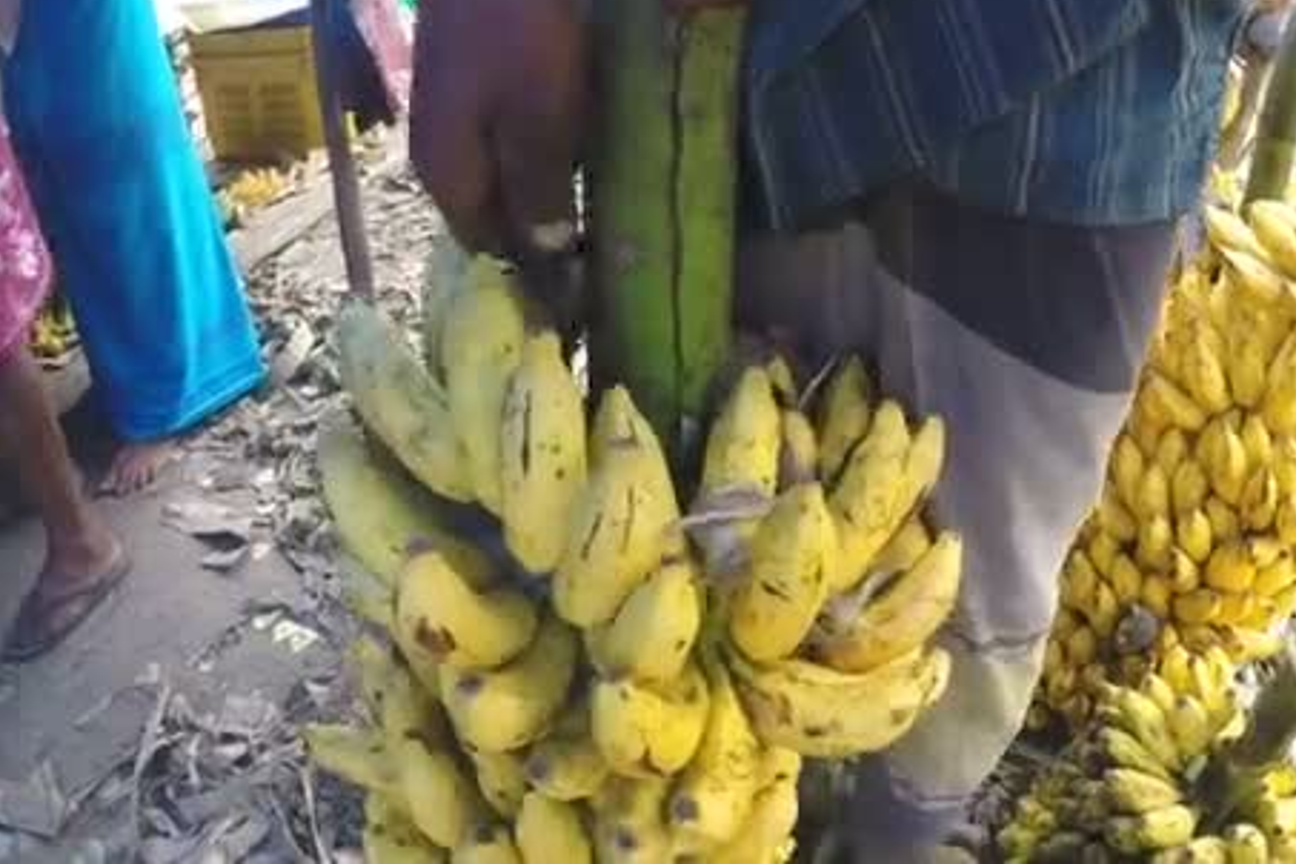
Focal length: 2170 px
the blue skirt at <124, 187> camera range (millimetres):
3486
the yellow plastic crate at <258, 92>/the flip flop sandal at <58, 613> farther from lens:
yellow plastic crate
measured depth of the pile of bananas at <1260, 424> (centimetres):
246.1
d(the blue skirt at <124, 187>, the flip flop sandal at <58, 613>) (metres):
0.716
